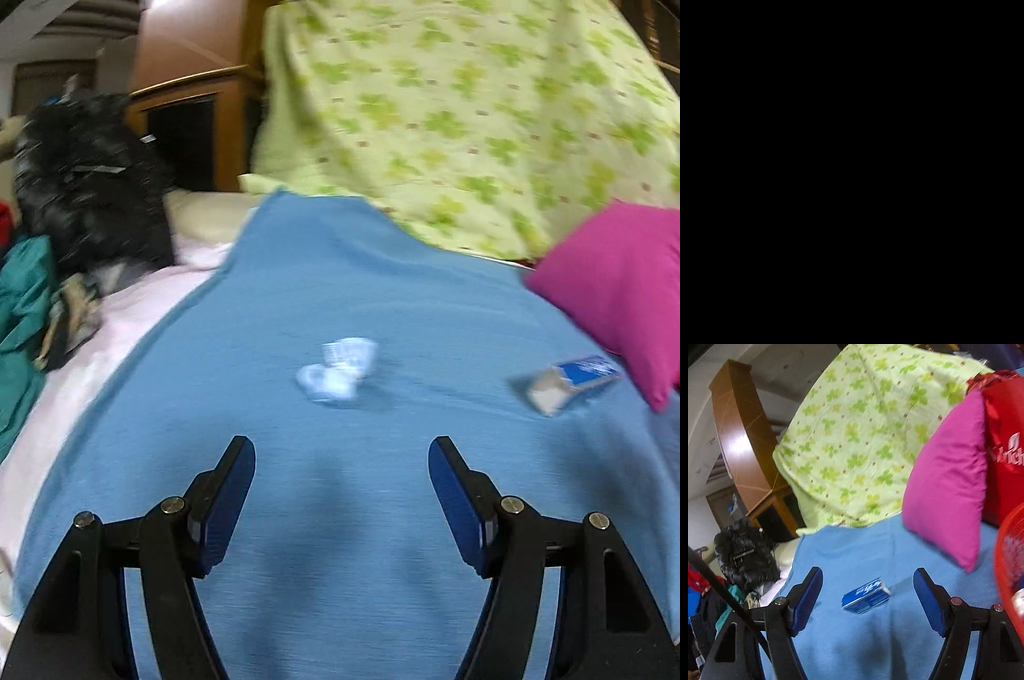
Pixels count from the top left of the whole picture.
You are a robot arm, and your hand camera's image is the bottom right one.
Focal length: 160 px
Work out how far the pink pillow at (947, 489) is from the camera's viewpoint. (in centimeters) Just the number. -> 27.5
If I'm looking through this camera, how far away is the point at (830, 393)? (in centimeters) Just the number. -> 90.2
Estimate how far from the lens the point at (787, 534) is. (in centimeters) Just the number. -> 111.2
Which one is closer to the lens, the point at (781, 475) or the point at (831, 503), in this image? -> point at (831, 503)
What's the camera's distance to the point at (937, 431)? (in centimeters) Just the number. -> 34.3
